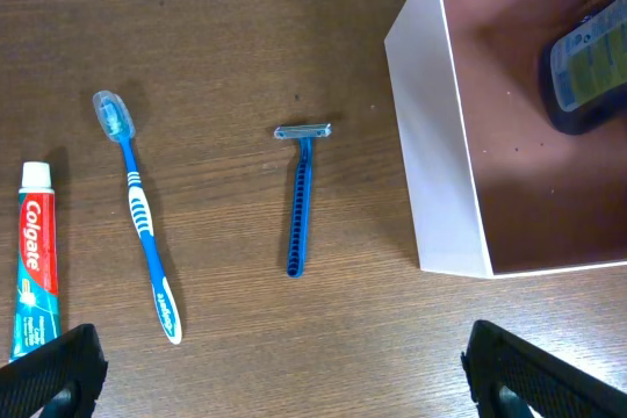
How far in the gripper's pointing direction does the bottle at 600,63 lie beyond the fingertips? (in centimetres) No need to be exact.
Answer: 20
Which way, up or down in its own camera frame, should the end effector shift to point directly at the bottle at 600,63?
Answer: up
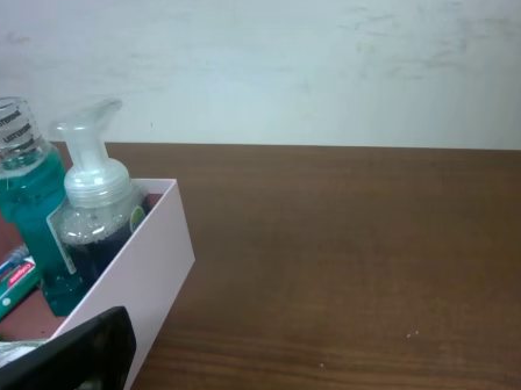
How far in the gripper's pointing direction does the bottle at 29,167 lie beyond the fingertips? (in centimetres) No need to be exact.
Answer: 17
